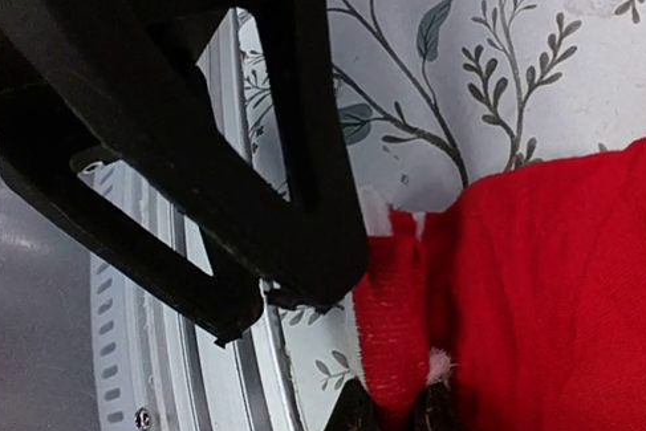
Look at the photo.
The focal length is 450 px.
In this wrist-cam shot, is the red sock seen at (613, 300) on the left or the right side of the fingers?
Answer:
right
